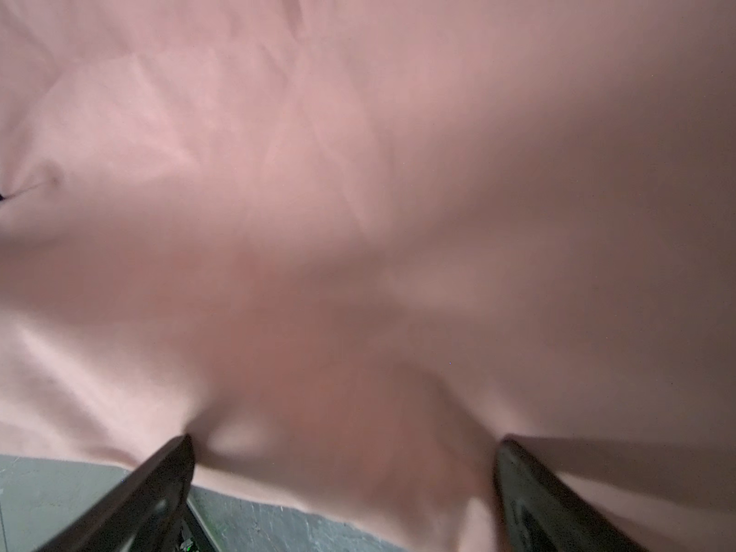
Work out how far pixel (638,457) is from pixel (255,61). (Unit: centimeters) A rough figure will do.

About 14 cm.

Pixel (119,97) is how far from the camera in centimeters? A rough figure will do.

About 11 cm.

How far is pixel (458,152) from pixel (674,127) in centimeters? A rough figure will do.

Best guess: 4 cm.

